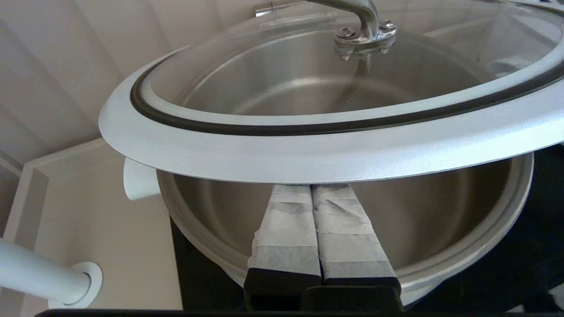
In camera coordinates, the spot at x=200, y=277 has a depth of 29 centimetres.
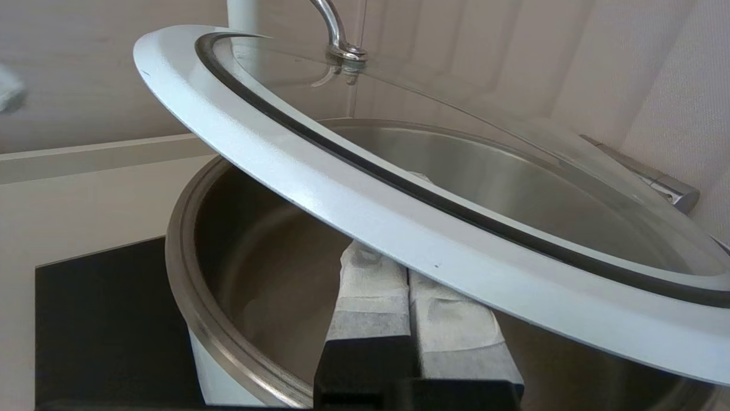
In camera coordinates, the spot at x=571, y=107 has a depth of 38 centimetres.
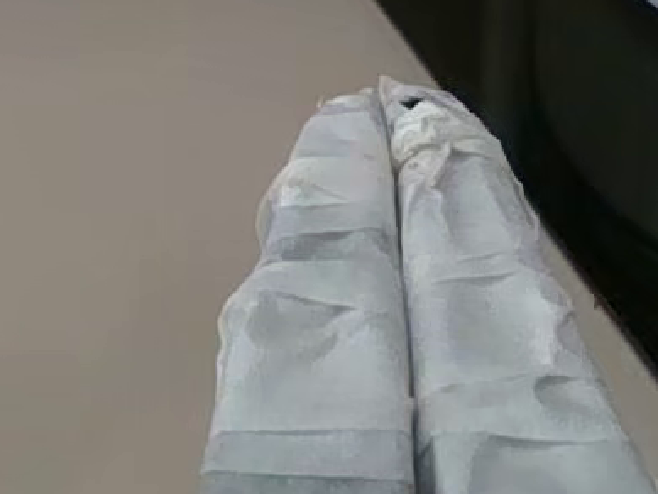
In camera coordinates, the spot at x=491, y=32 has a depth of 41 centimetres.
